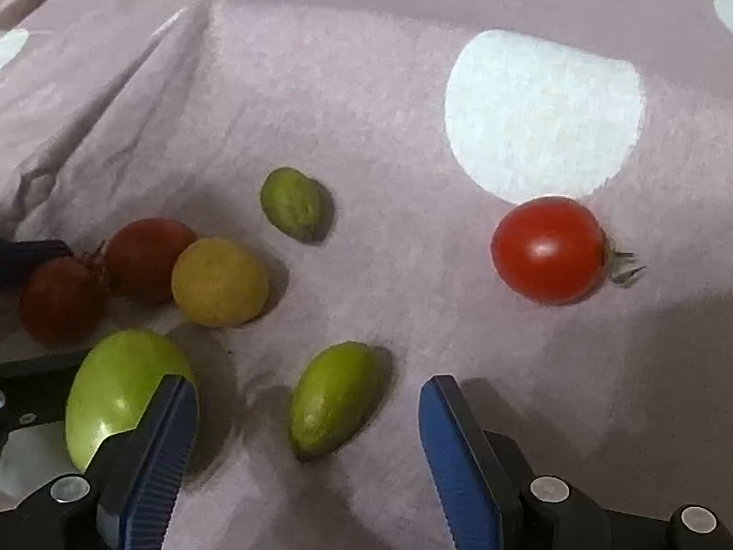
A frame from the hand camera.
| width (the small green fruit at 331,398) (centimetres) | 2.0 |
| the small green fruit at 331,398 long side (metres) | 0.033 |
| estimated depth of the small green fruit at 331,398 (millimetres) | 126 |
